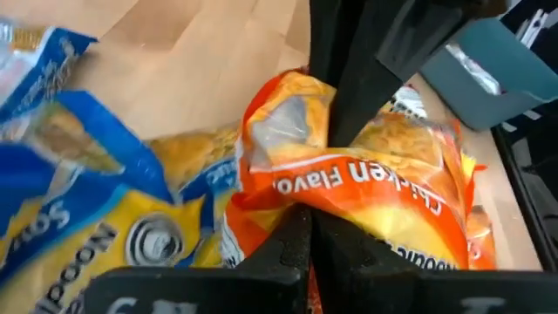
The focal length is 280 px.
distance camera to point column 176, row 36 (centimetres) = 25.5
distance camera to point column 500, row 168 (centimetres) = 36.4
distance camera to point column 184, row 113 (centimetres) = 21.5
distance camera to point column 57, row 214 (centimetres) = 10.6
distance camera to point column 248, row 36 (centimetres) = 29.7
